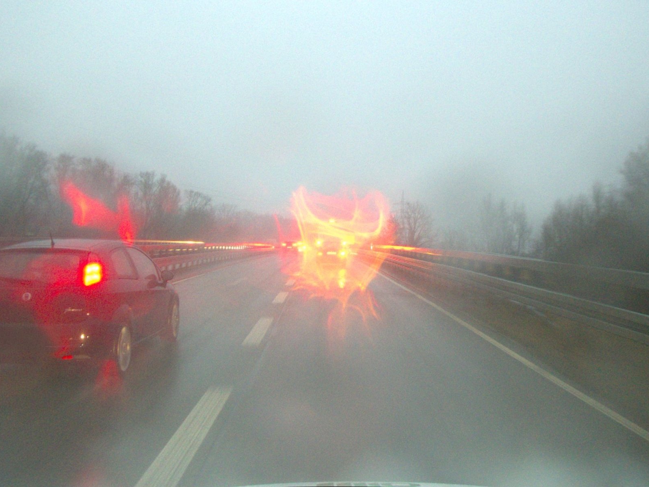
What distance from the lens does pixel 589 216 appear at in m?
15.4

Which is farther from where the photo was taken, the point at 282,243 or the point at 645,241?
the point at 282,243

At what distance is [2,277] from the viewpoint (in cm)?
569

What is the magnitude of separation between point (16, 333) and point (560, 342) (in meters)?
7.31

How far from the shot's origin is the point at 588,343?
933cm

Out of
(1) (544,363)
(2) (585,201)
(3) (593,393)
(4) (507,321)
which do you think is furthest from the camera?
(2) (585,201)

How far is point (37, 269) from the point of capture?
576cm

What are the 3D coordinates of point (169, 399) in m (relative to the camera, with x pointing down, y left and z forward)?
(1.40, 1.45, 6.17)

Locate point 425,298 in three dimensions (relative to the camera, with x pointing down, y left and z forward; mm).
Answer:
(1387, -2699, 17500)

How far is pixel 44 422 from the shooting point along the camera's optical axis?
530cm

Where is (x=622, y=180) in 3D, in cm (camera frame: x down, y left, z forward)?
(-136, -681, 1487)

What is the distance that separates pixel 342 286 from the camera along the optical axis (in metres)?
35.1

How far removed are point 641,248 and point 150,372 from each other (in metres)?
10.9

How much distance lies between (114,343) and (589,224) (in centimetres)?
1256

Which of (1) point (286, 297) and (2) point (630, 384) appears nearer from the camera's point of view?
(2) point (630, 384)

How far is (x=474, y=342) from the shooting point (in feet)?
32.3

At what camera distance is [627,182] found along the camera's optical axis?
48.2ft

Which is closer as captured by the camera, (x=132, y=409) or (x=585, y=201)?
(x=132, y=409)

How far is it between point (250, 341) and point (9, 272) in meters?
4.54

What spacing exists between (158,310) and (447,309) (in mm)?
7487

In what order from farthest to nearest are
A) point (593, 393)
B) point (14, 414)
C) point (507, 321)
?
1. point (507, 321)
2. point (593, 393)
3. point (14, 414)

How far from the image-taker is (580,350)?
908cm

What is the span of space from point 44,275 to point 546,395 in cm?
494
